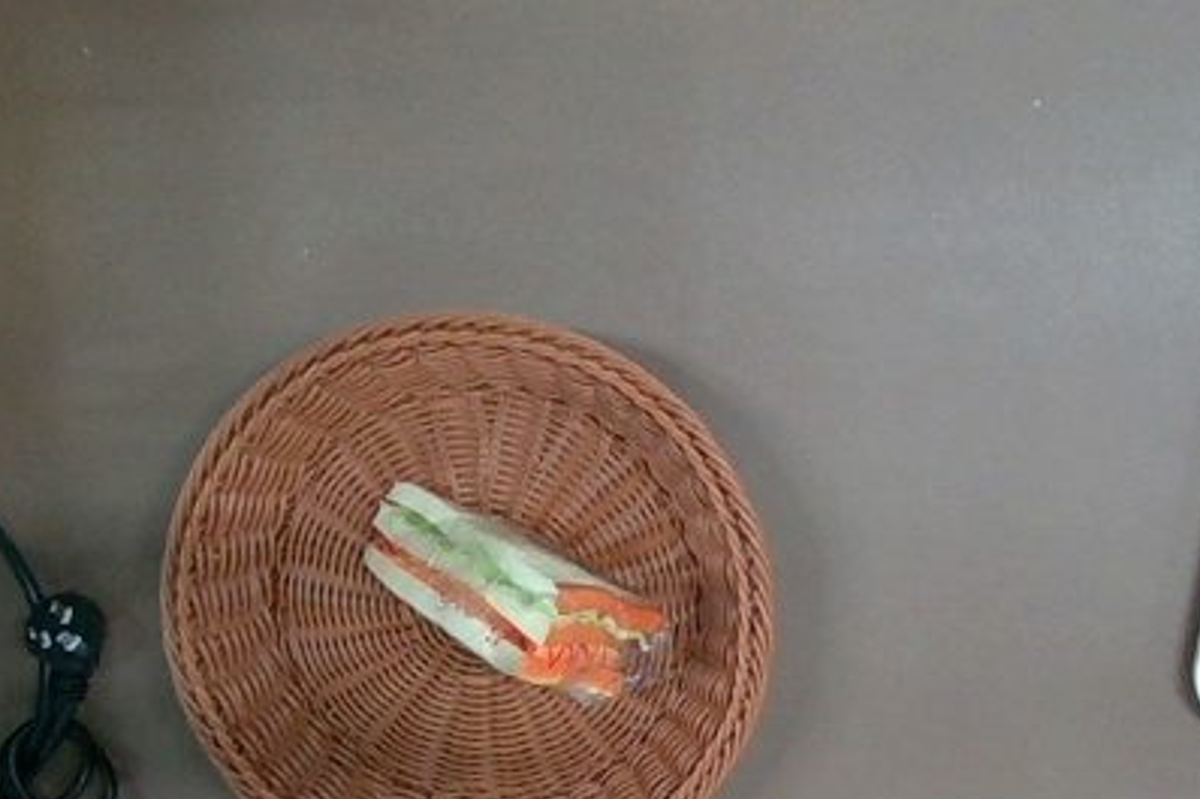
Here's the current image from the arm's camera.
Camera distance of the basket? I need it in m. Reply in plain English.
Close to 0.591 m.
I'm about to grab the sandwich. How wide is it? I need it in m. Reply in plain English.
Best guess: 0.058 m.
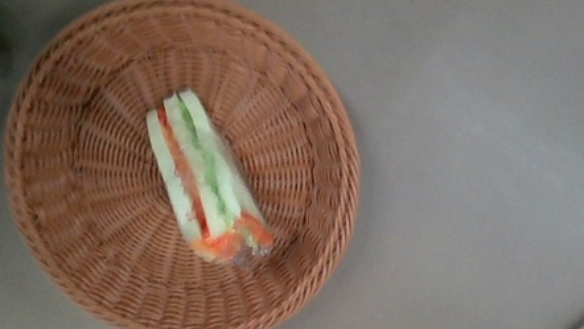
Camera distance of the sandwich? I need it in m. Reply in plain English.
Close to 0.364 m.
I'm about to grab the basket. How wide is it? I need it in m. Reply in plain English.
Best guess: 0.291 m.
